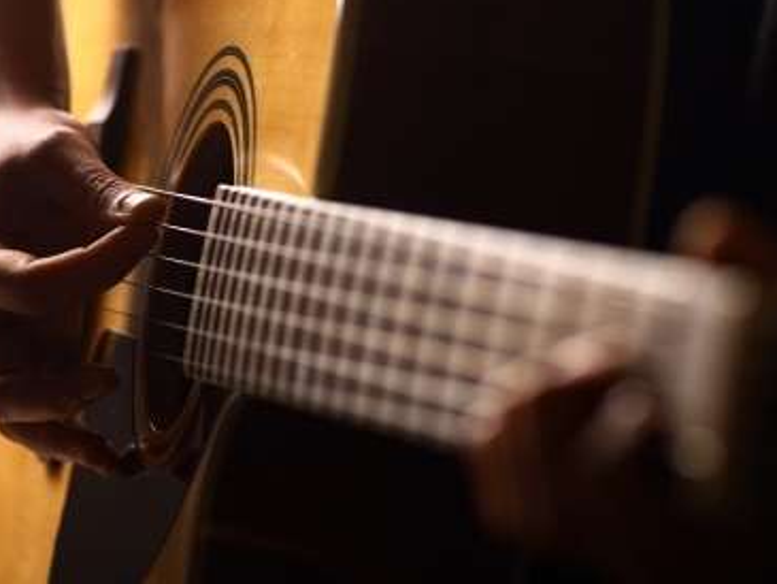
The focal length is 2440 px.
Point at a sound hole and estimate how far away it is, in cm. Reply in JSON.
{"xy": [179, 282], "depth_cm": 75.6}
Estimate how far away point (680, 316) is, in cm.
51.4
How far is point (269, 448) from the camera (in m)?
0.696
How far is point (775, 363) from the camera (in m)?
0.501
